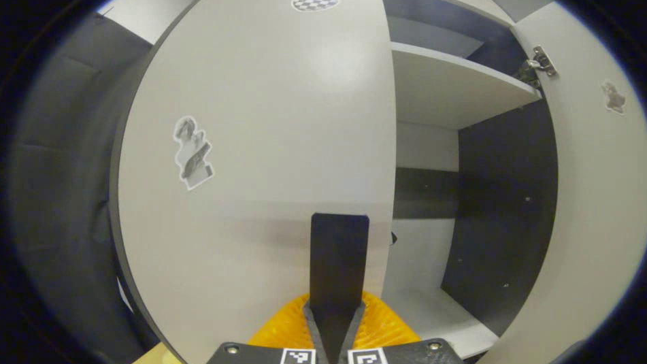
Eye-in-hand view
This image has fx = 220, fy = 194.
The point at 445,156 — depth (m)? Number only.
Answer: 0.425
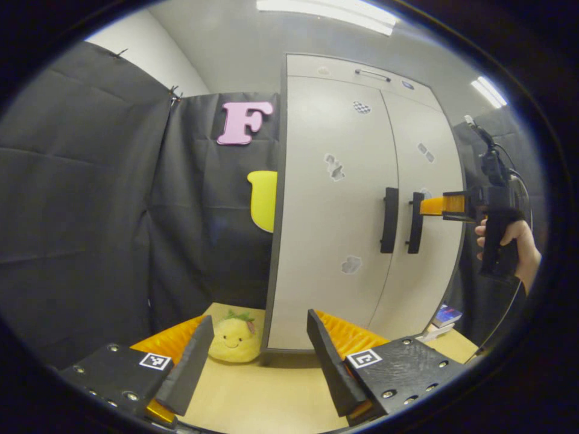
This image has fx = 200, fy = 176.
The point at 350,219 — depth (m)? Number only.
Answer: 0.403
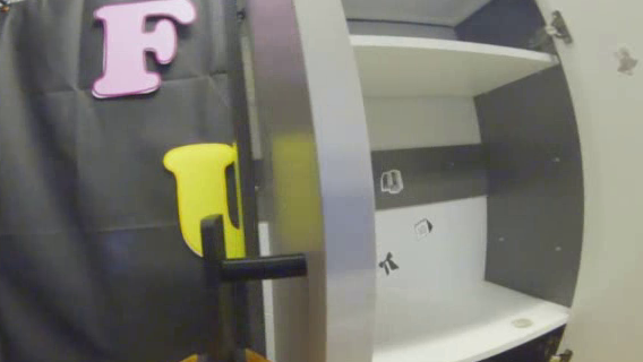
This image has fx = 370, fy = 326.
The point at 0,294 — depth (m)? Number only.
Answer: 0.449
